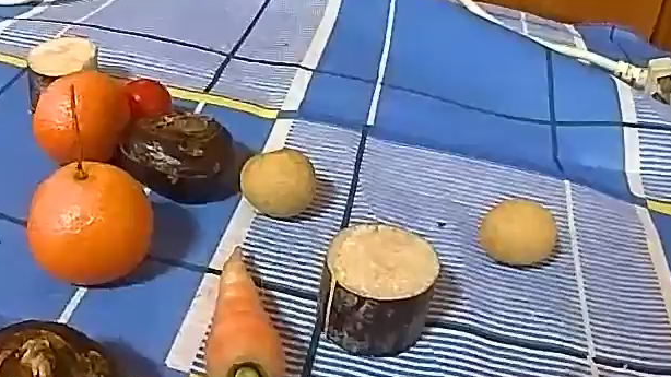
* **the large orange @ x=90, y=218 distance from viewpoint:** 7.9in
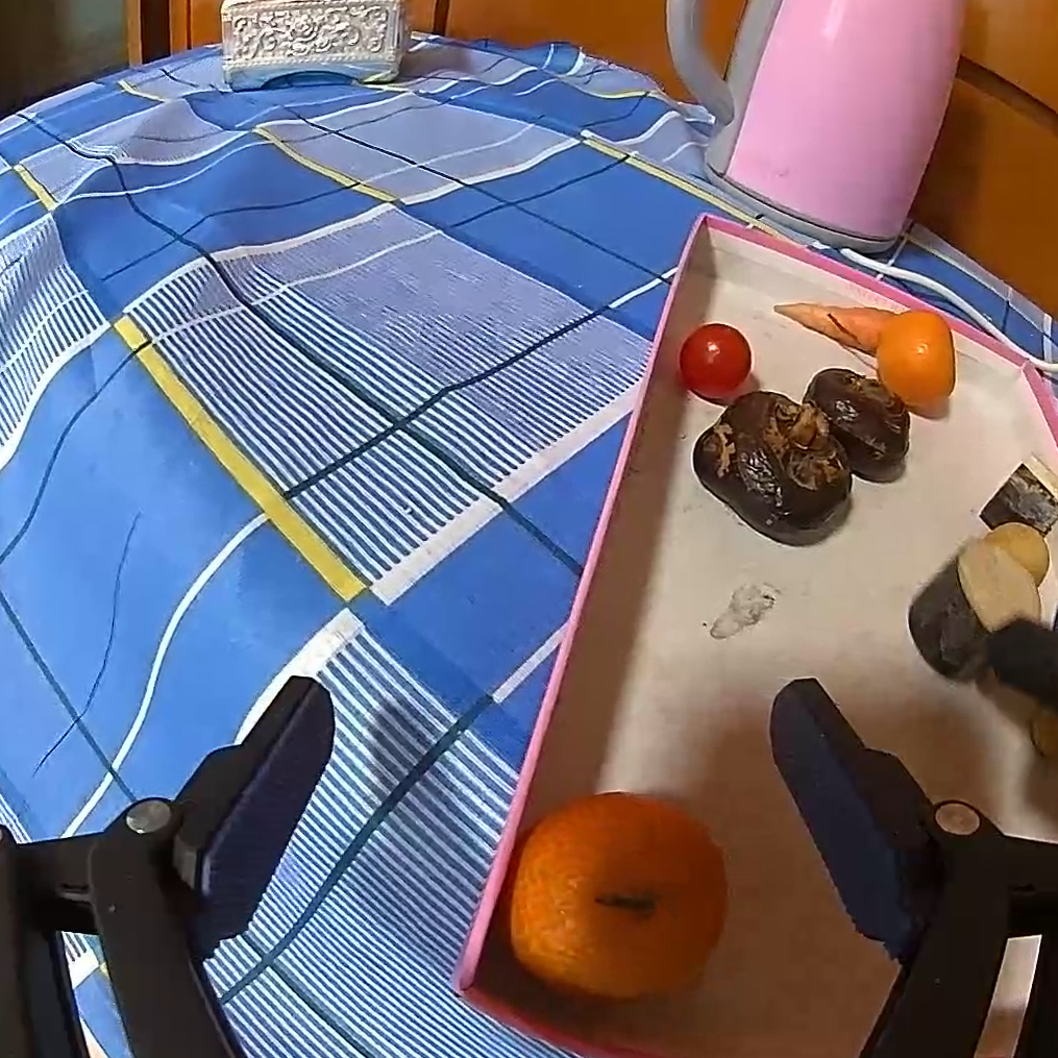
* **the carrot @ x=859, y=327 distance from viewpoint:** 10.1in
